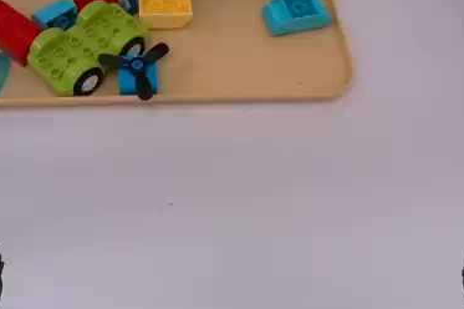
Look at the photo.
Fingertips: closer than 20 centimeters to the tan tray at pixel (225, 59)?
no

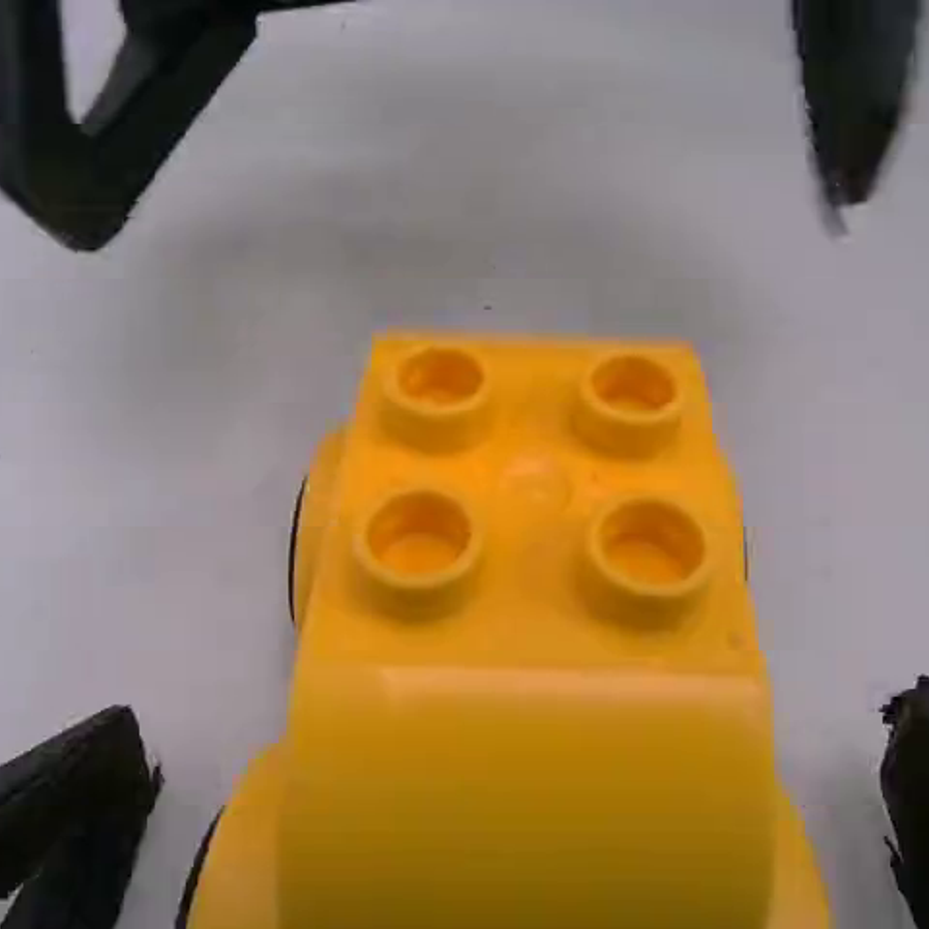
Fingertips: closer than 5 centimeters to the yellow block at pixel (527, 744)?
yes

